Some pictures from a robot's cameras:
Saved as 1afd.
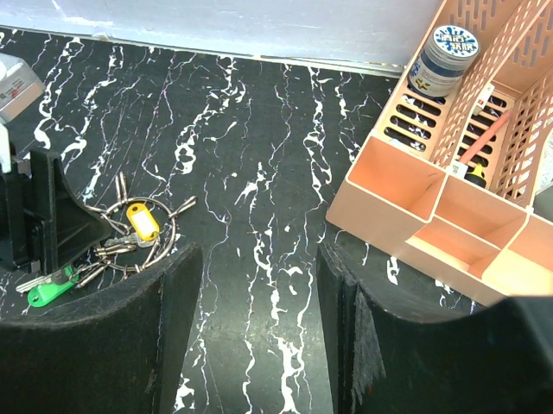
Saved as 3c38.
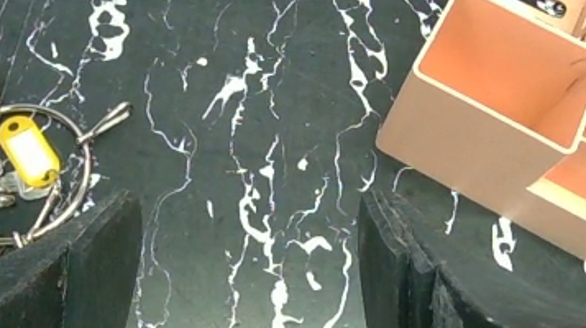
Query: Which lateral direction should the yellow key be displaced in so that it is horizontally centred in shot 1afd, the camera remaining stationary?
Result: Right
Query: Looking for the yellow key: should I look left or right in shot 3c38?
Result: Left
